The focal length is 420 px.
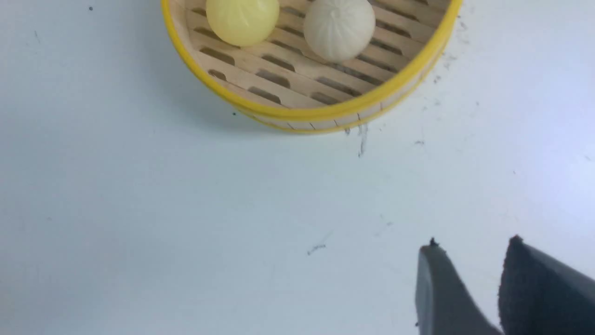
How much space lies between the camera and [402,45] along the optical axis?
1.040 feet

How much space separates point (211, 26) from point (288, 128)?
9.9 centimetres

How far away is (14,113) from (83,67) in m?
0.093

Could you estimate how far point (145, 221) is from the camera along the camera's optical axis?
1.280 ft

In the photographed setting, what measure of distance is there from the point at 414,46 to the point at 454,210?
128 mm

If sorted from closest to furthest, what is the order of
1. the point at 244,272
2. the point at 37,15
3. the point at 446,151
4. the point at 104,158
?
the point at 446,151 < the point at 244,272 < the point at 104,158 < the point at 37,15

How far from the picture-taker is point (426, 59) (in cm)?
27.7

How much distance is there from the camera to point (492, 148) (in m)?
0.324

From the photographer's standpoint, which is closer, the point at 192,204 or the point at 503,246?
the point at 503,246

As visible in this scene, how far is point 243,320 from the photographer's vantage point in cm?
36.0

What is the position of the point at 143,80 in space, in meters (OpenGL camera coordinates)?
(-0.155, 0.090, -0.403)

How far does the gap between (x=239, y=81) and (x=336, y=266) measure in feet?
0.556

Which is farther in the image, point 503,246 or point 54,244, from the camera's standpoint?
point 54,244

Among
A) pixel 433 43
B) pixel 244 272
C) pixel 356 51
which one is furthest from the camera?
pixel 244 272

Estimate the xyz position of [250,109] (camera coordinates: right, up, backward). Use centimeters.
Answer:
(-4.1, 4.8, -30.8)

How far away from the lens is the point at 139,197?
0.394m

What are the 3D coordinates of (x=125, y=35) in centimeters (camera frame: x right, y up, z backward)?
(-17.5, 13.6, -41.2)

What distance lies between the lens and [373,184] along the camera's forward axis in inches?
13.51

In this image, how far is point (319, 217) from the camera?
0.352 metres

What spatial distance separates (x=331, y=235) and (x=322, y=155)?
0.067 meters

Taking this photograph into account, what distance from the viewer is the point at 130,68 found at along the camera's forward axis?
0.407m

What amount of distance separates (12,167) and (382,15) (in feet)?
1.286

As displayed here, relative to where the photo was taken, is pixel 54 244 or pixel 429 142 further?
pixel 54 244
